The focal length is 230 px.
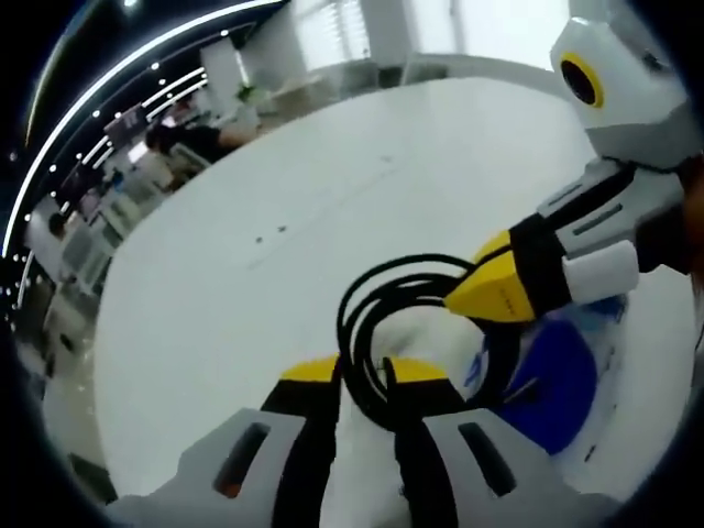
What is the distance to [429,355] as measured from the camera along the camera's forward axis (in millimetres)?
150

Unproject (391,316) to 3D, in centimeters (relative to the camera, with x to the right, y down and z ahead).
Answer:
(2.3, 4.5, 17.7)

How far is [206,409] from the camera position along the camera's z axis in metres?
0.14

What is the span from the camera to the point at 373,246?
0.23m

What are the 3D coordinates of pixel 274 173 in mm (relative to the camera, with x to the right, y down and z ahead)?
(-169, -166, 411)

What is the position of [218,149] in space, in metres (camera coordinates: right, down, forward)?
(-0.885, -0.680, 1.133)

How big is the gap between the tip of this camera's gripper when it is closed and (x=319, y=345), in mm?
59

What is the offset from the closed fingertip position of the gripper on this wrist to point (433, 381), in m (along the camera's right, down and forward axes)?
(0.031, -0.003, -0.045)

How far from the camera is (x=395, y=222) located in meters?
0.25

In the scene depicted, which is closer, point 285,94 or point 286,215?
point 286,215

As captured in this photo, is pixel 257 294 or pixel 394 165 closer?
pixel 257 294

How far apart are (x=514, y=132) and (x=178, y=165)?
80.37 inches

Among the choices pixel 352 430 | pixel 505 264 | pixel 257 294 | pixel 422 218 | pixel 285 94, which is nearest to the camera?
pixel 505 264

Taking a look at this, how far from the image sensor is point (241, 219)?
32.3 cm

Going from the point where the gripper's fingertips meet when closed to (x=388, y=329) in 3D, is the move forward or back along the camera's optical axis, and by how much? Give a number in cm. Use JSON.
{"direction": "forward", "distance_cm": 4.6}

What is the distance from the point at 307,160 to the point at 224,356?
14.49 inches

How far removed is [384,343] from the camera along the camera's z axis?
0.537 ft

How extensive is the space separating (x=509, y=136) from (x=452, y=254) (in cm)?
36.9

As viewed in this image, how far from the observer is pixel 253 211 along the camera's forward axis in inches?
12.88

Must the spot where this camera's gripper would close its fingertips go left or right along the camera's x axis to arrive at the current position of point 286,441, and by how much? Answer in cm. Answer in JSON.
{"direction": "left", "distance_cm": 1.7}

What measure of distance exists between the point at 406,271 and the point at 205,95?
5542mm

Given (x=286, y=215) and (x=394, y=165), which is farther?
(x=394, y=165)

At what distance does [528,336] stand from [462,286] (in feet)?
0.30

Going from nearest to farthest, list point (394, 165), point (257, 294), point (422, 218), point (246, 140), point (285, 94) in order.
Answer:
point (257, 294)
point (422, 218)
point (394, 165)
point (246, 140)
point (285, 94)

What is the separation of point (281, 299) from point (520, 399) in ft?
0.70

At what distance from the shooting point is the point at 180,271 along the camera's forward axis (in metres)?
0.28

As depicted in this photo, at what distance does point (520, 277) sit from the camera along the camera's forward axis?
74 mm
